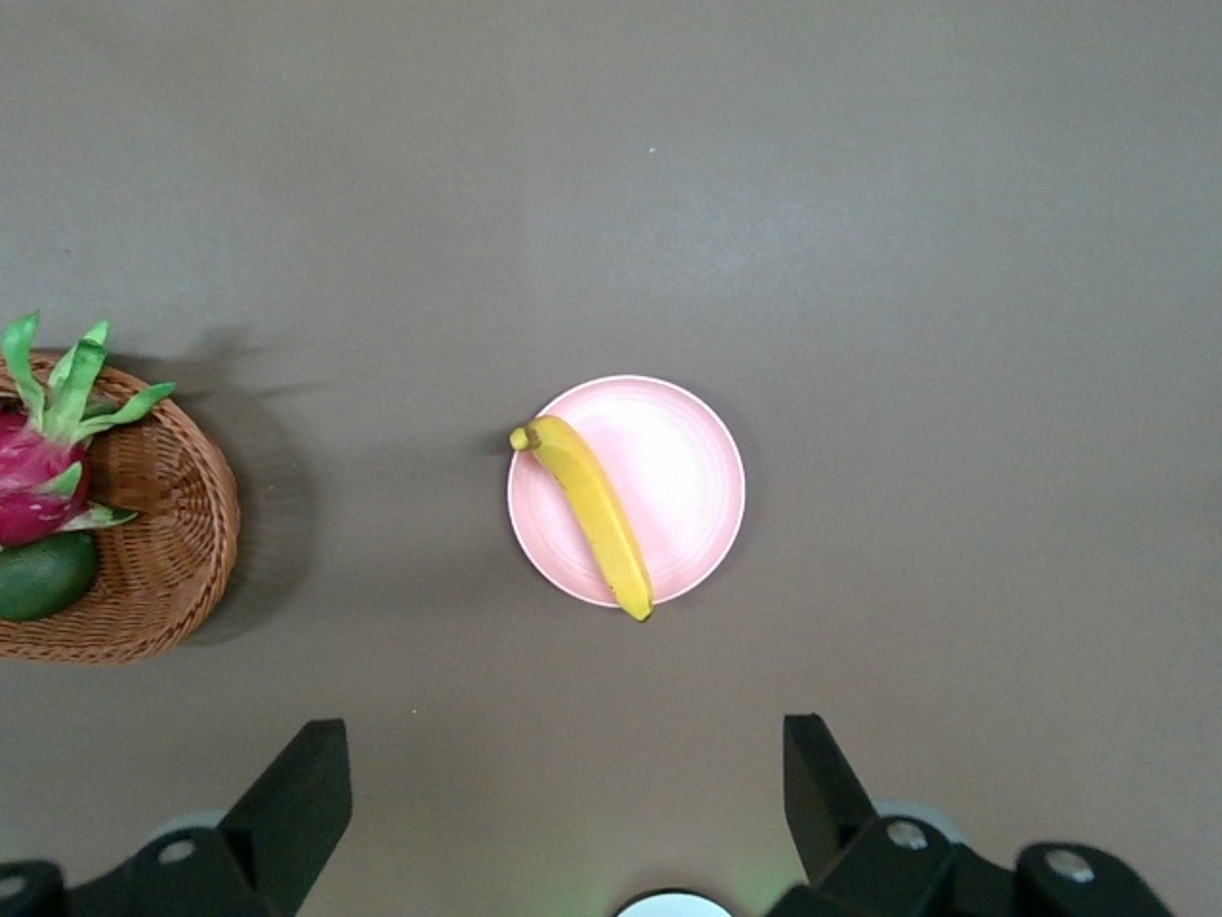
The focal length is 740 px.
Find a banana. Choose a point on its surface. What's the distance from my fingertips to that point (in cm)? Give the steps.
Where the fingertips would meet: at (566, 730), depth ≈ 16.4 cm
Banana: at (548, 438), depth ≈ 58.8 cm
Ahead = object depth - fingertip depth = 58.8 - 16.4 = 42.4 cm
Right of the fingertips ≈ -4.2 cm
Down from the fingertips ≈ -7.8 cm
Distance = sqrt(ahead^2 + right^2 + down^2) = sqrt(42.4^2 + (-4.2)^2 + (-7.8)^2) = 43.3 cm
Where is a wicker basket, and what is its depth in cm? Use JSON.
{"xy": [163, 562], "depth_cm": 61.8}
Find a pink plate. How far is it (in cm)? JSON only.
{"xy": [669, 453], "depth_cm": 62.5}
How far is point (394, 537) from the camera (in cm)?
64.2
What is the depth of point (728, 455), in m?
0.619
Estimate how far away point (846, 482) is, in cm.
63.9
